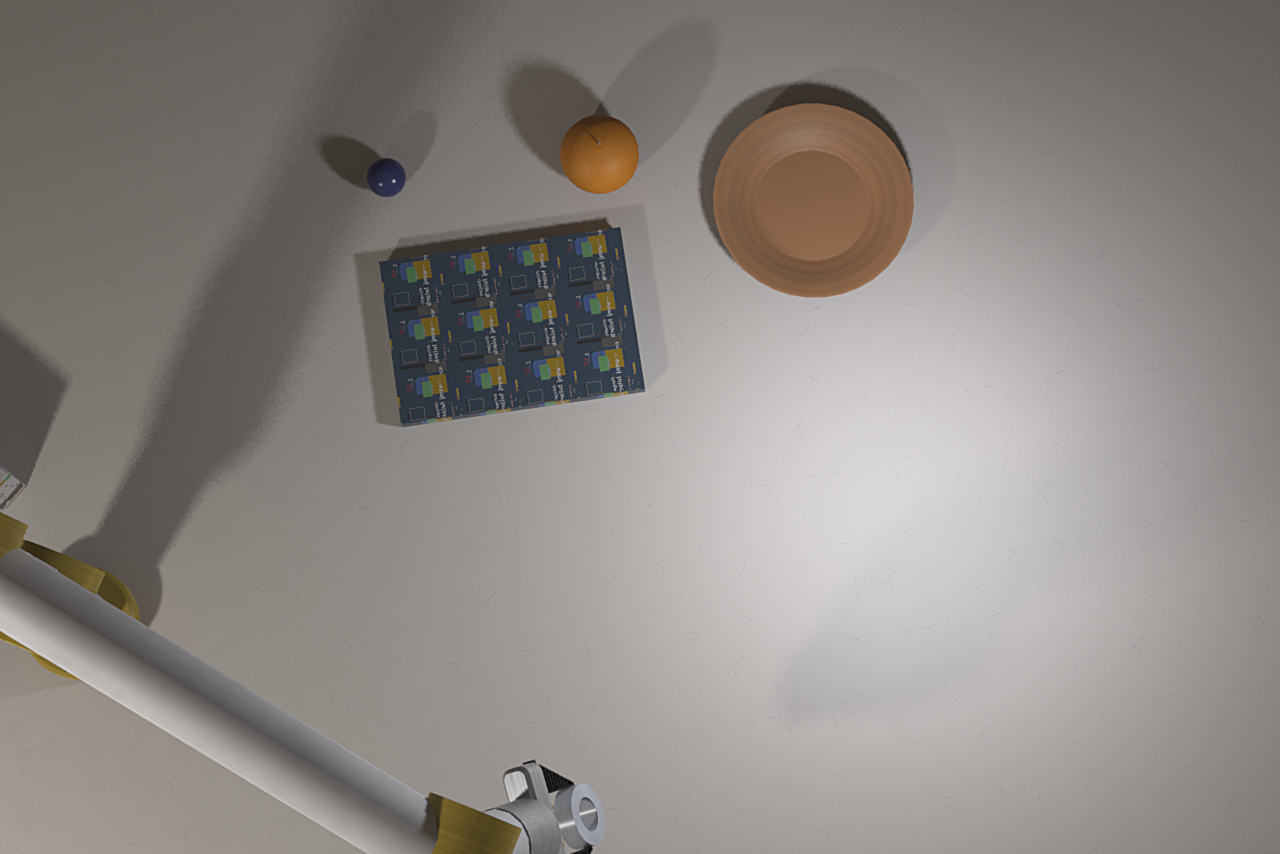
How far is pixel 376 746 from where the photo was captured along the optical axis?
8.567 feet

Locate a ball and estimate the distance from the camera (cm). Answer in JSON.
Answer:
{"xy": [386, 177], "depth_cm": 267.5}

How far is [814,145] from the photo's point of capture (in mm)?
2716

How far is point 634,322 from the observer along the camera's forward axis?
2.67 m

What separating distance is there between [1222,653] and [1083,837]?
22.8 cm

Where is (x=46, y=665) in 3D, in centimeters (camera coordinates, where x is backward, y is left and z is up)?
(-259.1, 57.3, -23.0)

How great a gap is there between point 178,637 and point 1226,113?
117.8 cm

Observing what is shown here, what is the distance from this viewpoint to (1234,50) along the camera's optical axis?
8.994ft

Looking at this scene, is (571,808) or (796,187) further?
(796,187)

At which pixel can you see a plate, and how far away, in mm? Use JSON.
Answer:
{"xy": [813, 200], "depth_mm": 2708}

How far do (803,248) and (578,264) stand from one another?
0.746ft

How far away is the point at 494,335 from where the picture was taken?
2.67m

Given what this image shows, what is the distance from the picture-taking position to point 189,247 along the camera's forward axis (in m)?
2.70

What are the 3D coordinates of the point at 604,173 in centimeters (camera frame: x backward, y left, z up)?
(-265.1, 3.5, 25.0)

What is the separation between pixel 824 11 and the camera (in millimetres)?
2748

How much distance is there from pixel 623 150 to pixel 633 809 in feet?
2.12

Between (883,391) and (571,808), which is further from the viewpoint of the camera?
(883,391)

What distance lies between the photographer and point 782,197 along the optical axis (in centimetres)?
270.8

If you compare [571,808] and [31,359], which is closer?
[571,808]
